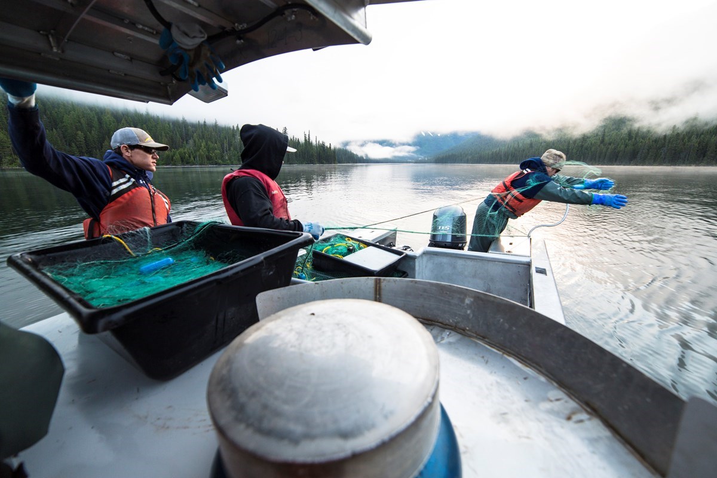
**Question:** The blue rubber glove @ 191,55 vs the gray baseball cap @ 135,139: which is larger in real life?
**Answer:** The gray baseball cap.

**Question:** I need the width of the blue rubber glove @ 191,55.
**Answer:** 0.13 m.

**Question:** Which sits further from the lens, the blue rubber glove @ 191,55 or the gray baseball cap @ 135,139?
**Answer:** The gray baseball cap.

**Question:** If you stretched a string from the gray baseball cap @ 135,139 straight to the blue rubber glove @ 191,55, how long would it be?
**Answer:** 0.97 m.

